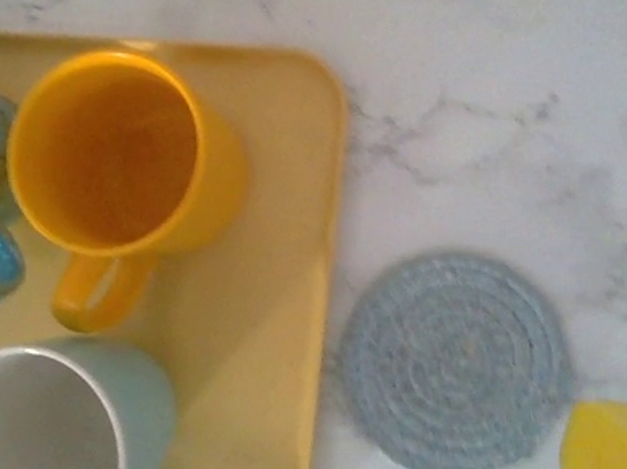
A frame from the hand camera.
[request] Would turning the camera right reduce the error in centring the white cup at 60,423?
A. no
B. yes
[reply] A
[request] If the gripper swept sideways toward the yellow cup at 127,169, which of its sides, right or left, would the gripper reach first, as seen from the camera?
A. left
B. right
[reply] B
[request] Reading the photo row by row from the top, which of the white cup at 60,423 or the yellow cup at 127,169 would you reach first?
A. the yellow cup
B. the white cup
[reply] A
